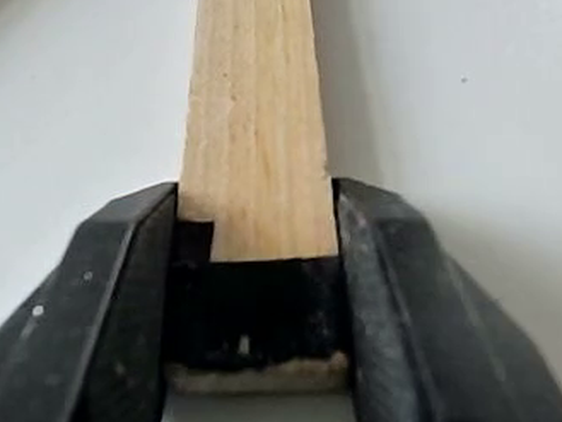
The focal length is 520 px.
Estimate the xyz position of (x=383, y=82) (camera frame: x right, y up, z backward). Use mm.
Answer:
(24, 31, -122)

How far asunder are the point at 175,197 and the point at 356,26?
7.2 cm

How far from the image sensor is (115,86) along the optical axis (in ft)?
0.414

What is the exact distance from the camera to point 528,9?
5.24 inches

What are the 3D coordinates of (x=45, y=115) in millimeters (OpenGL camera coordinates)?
(-57, 23, -122)

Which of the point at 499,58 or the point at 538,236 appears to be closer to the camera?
the point at 538,236

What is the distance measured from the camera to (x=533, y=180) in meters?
0.107

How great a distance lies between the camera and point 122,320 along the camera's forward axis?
65mm

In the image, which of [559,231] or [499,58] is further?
[499,58]

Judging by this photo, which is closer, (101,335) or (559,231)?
(101,335)

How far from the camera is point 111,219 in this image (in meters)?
0.075

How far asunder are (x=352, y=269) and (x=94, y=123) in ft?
0.243

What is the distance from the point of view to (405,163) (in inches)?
4.33

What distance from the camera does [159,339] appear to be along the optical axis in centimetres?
7.9

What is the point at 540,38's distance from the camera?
0.418ft

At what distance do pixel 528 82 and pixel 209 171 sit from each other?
7.8 cm

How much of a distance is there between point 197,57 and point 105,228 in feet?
0.188

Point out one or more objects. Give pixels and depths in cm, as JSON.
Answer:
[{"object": "loose crossbar", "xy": [248, 33], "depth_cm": 11.9}]
